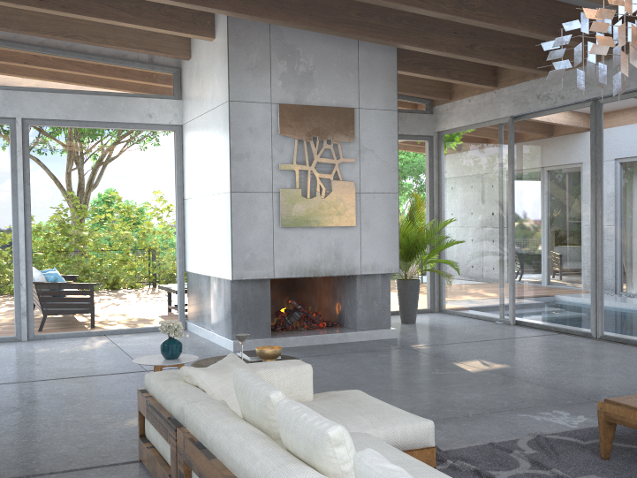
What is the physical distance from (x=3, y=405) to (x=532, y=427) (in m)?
3.94

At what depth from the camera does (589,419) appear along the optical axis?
5228mm

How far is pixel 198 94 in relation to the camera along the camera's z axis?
955 cm

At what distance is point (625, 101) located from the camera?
8.43 m

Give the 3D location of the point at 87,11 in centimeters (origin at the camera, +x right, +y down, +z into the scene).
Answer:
(-240, -237, 829)

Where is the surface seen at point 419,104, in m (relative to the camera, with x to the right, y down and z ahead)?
(1.52, -2.02, 11.76)

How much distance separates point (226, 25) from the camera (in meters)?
8.41

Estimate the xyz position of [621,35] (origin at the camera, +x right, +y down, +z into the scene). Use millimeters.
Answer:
(1321, -885, 3376)

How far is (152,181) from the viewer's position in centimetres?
1024

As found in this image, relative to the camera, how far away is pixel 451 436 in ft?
16.0

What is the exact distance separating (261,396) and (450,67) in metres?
7.64

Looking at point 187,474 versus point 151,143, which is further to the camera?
point 151,143

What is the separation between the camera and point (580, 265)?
9.13m

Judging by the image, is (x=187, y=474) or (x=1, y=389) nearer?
(x=187, y=474)

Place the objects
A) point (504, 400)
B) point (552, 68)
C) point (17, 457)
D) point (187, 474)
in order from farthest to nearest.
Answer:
point (552, 68) > point (504, 400) > point (17, 457) > point (187, 474)

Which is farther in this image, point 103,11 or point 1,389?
point 103,11

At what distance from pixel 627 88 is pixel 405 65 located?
275 centimetres

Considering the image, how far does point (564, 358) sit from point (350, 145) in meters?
3.33

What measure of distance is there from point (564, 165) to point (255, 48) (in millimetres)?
3917

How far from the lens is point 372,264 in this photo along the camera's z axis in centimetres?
908

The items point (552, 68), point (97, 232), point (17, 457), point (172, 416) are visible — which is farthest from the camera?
point (97, 232)

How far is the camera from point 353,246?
899 cm

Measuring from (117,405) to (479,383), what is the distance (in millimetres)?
2910
